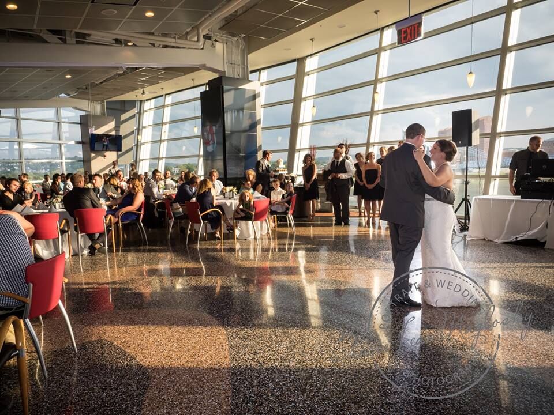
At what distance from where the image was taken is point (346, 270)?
17.7 feet

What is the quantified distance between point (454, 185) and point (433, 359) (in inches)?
347

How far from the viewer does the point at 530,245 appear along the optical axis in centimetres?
669

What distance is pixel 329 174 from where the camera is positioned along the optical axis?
9.71 meters

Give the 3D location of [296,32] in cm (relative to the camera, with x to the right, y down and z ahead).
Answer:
(53, -482, 1169)

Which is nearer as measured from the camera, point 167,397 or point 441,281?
point 167,397

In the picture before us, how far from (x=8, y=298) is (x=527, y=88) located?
9753mm

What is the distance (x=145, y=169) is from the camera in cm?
2198

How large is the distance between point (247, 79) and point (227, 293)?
10183 millimetres

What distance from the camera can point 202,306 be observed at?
4125 millimetres

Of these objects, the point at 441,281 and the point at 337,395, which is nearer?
the point at 337,395

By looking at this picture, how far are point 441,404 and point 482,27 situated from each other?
9616mm

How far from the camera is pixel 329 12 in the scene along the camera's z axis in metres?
10.4

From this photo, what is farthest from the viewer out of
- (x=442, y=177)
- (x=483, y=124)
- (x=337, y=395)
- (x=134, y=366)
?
(x=483, y=124)

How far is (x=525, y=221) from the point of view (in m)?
6.64

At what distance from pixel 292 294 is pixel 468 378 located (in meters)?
2.06

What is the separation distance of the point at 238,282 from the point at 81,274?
222 cm

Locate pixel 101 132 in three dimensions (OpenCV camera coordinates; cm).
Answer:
(-891, -383, 2158)

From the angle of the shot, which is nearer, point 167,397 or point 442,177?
point 167,397

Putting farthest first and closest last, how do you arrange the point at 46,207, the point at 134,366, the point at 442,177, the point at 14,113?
the point at 14,113 → the point at 46,207 → the point at 442,177 → the point at 134,366

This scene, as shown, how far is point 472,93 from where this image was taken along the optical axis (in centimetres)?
981

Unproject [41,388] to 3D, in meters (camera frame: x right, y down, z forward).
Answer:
(-1.45, 1.12, 2.61)

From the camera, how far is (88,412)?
92.3 inches
